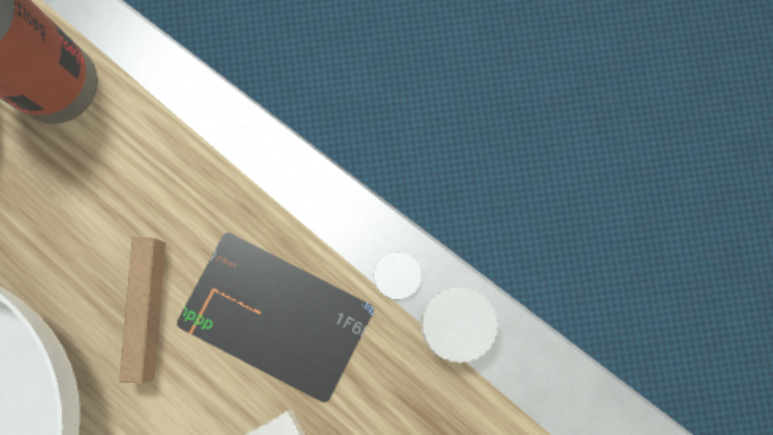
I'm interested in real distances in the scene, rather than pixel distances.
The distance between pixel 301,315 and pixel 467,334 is 8 cm.
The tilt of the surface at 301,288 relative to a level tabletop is 0 deg.
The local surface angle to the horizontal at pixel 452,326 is 0 deg.
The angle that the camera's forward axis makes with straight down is 9 deg.
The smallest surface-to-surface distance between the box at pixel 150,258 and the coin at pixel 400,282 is 11 cm.
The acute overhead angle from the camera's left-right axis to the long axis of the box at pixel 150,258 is 87 deg.
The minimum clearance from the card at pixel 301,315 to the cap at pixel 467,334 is 2 cm.
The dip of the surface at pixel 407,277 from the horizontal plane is 0 deg.
